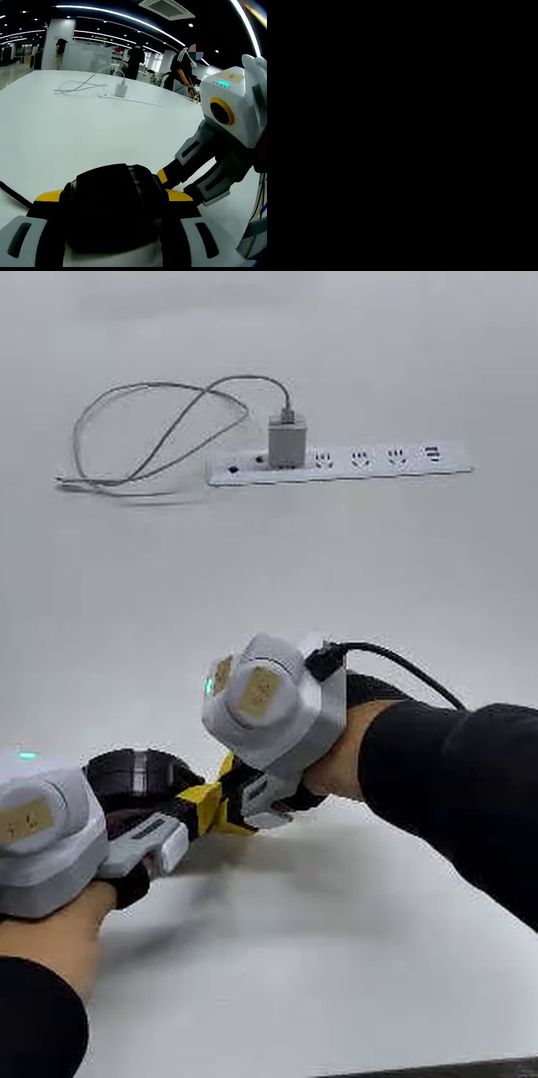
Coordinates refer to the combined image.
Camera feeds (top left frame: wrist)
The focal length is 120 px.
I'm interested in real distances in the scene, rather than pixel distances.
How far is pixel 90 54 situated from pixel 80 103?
0.84 meters

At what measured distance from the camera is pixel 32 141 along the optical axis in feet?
0.53

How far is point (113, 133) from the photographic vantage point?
261 mm

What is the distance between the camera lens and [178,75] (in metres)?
1.34

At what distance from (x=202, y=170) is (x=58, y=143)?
312 mm

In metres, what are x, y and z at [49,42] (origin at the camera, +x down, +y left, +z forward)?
(-3.463, 2.954, 2.857)

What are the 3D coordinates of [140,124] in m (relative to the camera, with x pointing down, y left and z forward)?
(-0.023, -0.020, 0.336)

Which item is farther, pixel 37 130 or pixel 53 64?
pixel 53 64

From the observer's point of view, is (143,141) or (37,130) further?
(143,141)

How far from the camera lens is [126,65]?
2668 mm

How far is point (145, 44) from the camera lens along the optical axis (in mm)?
4949

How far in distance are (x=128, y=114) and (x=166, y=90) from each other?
96.9 centimetres

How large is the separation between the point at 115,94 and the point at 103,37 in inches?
247.16

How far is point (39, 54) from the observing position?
2.95m

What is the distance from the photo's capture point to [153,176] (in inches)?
3.55

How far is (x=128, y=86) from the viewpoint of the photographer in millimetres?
721

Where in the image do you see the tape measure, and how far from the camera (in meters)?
(115, 204), 0.062 meters

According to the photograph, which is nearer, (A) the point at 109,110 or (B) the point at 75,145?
(B) the point at 75,145
